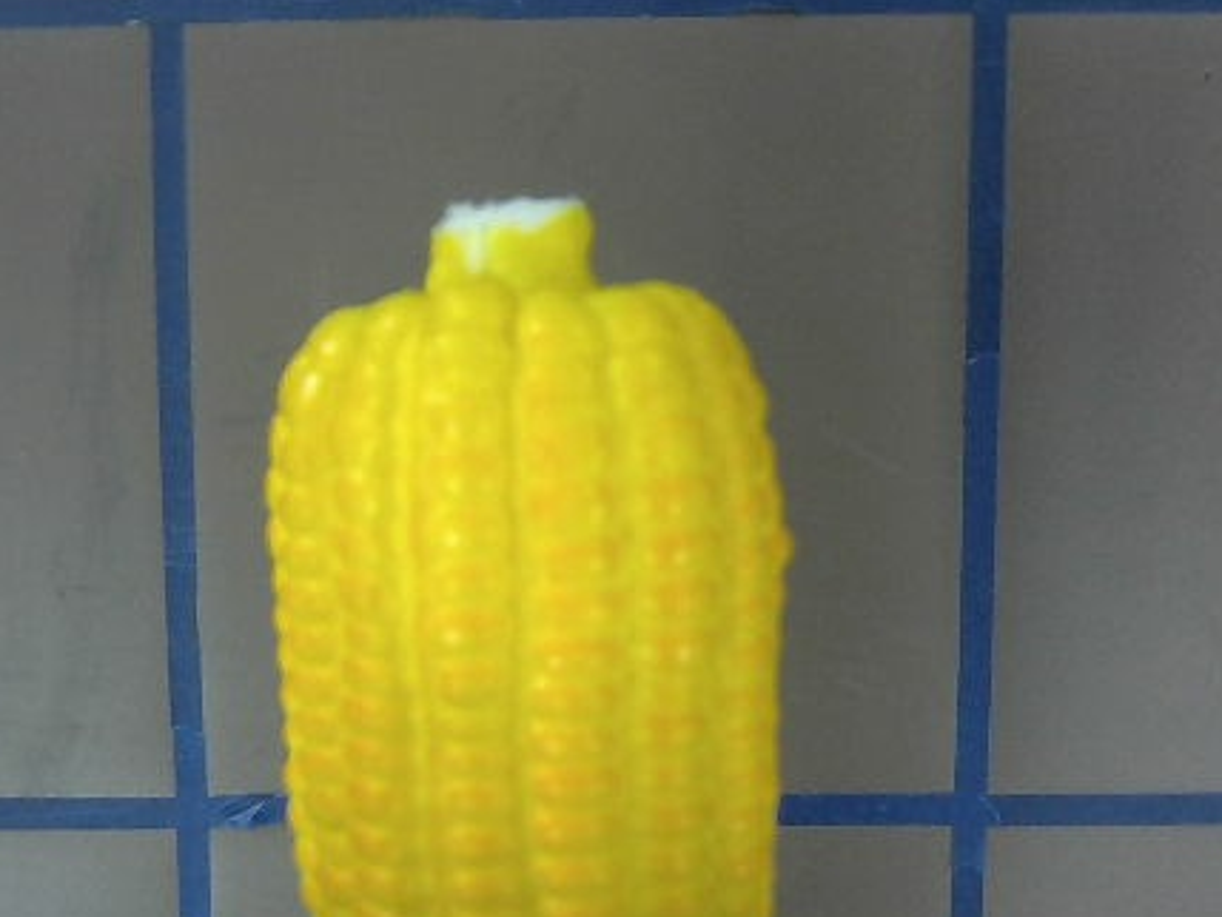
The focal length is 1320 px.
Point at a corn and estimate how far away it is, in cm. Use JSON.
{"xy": [528, 536], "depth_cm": 11.8}
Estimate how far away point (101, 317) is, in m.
0.387
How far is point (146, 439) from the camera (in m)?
0.391
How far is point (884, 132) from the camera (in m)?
0.379
